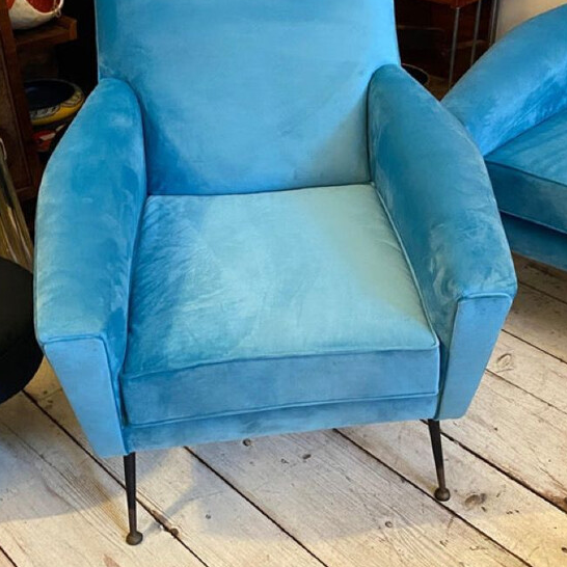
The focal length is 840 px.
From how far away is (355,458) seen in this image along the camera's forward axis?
1567 millimetres

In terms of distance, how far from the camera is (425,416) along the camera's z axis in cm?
133

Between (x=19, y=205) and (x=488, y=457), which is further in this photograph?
(x=19, y=205)

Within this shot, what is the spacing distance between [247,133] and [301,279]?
15.4 inches

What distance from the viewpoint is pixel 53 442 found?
1.63m

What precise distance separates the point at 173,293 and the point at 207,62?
18.8 inches

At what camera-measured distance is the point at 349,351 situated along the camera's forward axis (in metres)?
1.21

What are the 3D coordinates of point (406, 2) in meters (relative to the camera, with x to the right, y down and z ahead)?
(0.42, -0.96, 2.79)

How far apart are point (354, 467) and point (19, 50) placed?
1443mm

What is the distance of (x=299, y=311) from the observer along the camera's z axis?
4.11ft

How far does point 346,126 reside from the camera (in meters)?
1.59

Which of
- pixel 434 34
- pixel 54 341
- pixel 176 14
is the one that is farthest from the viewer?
pixel 434 34

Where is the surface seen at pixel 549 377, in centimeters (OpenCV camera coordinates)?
(54, 19, 171)

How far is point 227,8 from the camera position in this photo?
1510 mm

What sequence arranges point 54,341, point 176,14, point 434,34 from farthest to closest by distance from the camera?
point 434,34
point 176,14
point 54,341

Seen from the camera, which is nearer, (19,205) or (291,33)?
(291,33)

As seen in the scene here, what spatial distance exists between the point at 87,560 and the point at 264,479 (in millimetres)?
328

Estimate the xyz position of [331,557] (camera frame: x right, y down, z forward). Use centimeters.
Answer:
(8, 45, 140)

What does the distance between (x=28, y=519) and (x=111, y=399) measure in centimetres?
43

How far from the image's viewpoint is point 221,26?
4.98ft

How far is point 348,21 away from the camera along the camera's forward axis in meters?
1.55

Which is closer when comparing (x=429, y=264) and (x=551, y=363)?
(x=429, y=264)

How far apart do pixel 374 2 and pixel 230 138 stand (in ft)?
1.23
